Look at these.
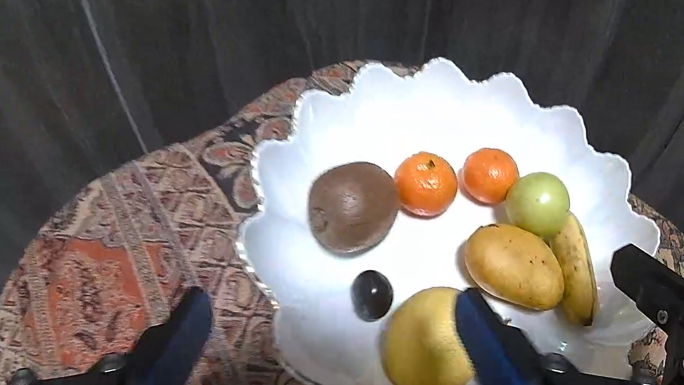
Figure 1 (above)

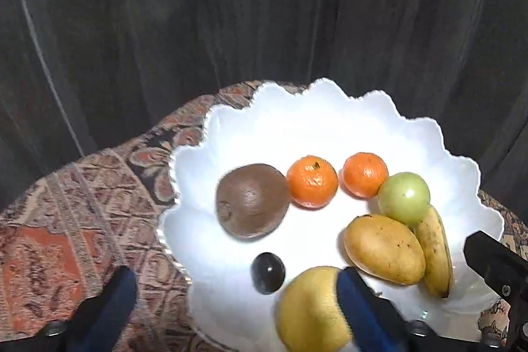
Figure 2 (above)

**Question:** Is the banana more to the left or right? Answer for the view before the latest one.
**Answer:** Right

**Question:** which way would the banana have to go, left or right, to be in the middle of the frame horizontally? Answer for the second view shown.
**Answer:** Left

